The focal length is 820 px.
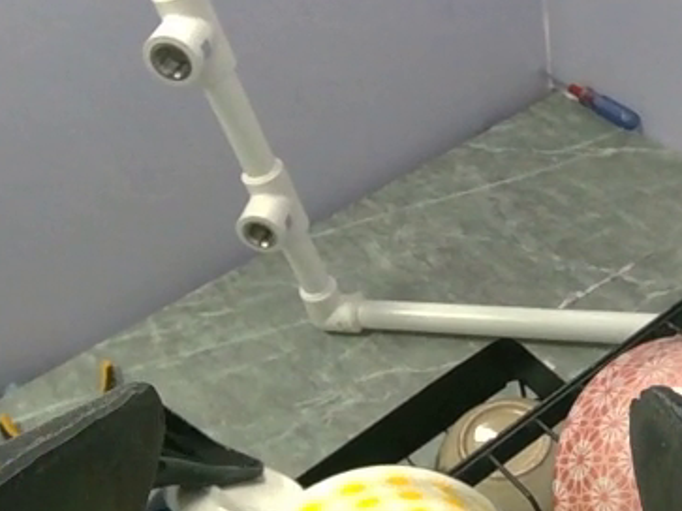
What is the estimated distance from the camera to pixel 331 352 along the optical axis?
725mm

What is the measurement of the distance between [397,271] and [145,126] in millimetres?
266

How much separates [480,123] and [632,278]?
0.325m

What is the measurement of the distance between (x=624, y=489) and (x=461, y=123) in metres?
0.725

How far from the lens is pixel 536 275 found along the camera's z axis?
2.365 ft

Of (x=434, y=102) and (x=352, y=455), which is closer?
(x=352, y=455)

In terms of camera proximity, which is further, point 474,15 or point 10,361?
point 474,15

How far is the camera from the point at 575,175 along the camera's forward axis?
81.2cm

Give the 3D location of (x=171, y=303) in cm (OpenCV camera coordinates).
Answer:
(-16.9, 5.0, 84.9)

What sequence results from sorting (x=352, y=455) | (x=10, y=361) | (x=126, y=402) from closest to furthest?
1. (x=126, y=402)
2. (x=352, y=455)
3. (x=10, y=361)

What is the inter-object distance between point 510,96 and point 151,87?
1.355 feet

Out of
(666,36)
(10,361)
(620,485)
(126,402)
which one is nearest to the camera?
(126,402)

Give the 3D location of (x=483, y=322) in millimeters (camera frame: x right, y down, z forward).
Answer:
(119, 55, 667)

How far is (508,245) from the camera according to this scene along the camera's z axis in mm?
762

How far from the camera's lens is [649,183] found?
0.772 meters

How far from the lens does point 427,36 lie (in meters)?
0.862

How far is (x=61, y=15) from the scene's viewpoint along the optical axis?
27.54 inches

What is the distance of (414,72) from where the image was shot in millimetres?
874

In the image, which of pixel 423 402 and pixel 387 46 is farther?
pixel 387 46

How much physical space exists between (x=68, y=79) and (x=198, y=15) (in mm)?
222

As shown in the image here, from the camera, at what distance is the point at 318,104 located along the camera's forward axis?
33.04 inches

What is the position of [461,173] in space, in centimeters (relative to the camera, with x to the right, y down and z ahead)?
(13.0, -8.7, 87.3)

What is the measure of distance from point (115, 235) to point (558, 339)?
0.430m
